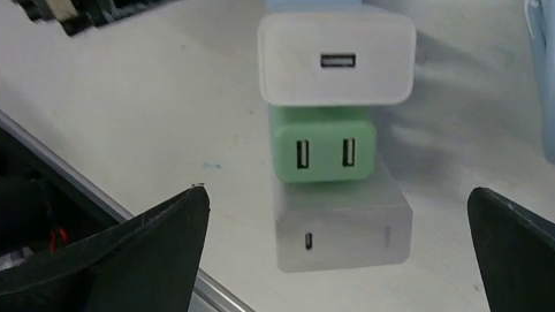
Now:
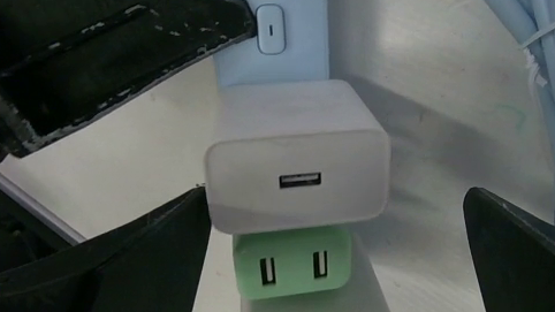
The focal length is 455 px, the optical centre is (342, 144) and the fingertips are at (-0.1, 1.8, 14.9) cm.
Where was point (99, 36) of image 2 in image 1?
out of view
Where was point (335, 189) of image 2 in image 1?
[367, 72]
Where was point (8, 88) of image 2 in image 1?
out of view
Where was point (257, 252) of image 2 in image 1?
[294, 133]
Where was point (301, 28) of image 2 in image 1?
out of view
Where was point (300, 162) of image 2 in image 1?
[338, 42]
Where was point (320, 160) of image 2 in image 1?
[356, 42]
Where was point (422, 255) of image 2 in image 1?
[427, 179]
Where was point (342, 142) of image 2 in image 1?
[376, 27]
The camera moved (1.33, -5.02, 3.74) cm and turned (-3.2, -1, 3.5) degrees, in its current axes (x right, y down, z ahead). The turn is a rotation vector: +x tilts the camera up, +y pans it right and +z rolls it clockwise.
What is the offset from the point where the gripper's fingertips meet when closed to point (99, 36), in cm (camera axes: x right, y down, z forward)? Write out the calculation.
Same point in image 1: out of view, so can't triangulate
Estimated depth: about 14.3 cm
Right of the camera = (x - centre x) * depth / focal length = (99 - 342) * 14.3 / 455 = -7.6 cm
Down from the camera = (y - centre y) * depth / focal length = (36 - 144) * 14.3 / 455 = -3.4 cm
Offset = (right, down, depth) - fingertips = (-7.6, -3.4, 14.3) - (-0.1, 1.8, 14.9) = (-7.5, -5.2, -0.6) cm
If I closed now, would that point be between the fingertips? no
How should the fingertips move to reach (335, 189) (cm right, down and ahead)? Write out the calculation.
Same point in image 1: (367, 72)
Lens distortion: small
With the camera's turn undone = (367, 72) rotated by (3.2, 1, -3.5) degrees = (370, 44)
Shift in y = 44 - 189 = -145 px
Pixels from centre = 44 - 144 = -100 px
Depth = (focal length * move down - pixels from centre * move ahead) / shift = (455 * (-5.02) - (-100) * 3.74) / (-145) = (-2284.1 - (-374)) / (-145) = -1910.1 / (-145) = 13.2 cm
Right of the camera = (x - centre x) * depth / focal length = (335 - 342) * 13.2 / 455 = -0.2 cm
Down from the camera = (y - centre y) * depth / focal length = (189 - 144) * 13.2 / 455 = 1.3 cm
Offset = (right, down, depth) - fingertips = (-0.2, 1.3, 13.2) - (-0.1, 1.8, 14.9) = (-0.1, -0.5, -1.7) cm
If I closed now, would that point be between the fingertips? maybe
